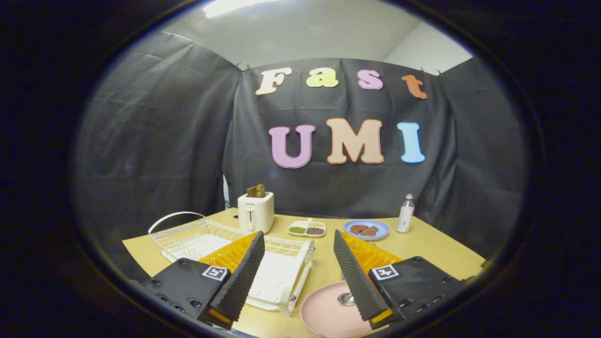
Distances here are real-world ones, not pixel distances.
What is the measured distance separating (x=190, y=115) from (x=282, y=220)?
2.833ft

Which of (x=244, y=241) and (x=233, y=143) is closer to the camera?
(x=244, y=241)

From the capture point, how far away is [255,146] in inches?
37.70

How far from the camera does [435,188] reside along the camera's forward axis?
2.632ft

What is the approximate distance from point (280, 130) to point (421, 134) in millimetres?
1032

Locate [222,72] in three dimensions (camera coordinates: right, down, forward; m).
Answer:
(-0.605, -0.869, 0.755)

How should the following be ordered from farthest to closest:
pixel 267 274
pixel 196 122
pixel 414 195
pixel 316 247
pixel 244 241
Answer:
pixel 414 195 > pixel 196 122 > pixel 316 247 > pixel 267 274 > pixel 244 241

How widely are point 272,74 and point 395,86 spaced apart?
1.010m

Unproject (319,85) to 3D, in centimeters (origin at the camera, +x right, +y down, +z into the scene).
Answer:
(11.2, -78.4, 97.5)

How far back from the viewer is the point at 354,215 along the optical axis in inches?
37.20

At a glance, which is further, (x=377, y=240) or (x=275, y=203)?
(x=275, y=203)

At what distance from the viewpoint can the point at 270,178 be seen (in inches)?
39.52

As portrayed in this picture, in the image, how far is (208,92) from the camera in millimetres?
702

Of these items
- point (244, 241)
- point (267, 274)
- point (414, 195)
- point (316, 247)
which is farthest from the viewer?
point (414, 195)

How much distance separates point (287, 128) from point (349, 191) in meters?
0.624

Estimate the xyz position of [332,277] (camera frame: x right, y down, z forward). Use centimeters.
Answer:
(7.2, 30.3, 30.9)

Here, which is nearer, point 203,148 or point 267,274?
point 267,274

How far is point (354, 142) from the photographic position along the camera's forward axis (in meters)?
0.943

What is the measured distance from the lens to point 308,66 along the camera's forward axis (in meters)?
0.979

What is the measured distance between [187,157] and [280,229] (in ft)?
2.142

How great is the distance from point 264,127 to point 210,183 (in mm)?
548

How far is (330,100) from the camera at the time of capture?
0.969m

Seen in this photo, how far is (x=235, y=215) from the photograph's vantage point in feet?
2.569
